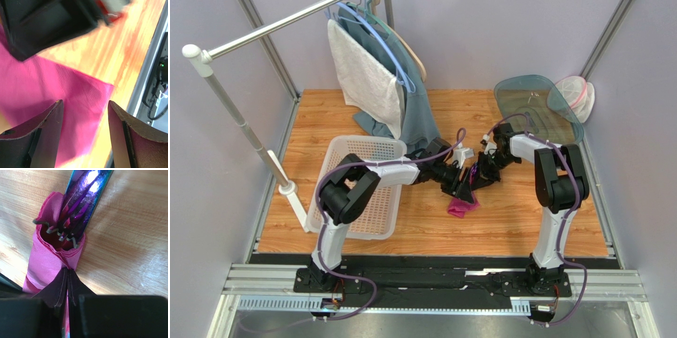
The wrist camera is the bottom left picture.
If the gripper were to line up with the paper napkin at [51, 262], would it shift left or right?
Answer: Left.
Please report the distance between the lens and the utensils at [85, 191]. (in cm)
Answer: 7.6 centimeters.
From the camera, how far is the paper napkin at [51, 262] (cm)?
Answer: 13.8 centimeters.
